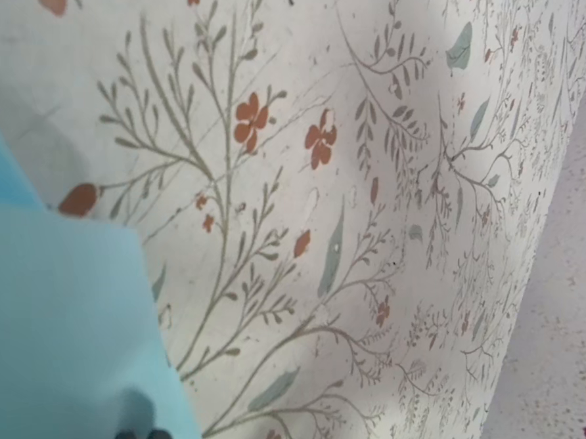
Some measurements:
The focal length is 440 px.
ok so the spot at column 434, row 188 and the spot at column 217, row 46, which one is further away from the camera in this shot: The spot at column 434, row 188.
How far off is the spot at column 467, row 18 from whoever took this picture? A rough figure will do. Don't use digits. Nine inches.
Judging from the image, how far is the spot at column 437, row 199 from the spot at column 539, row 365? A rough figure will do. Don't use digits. Nineteen inches.
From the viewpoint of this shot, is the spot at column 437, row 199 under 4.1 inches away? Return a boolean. False
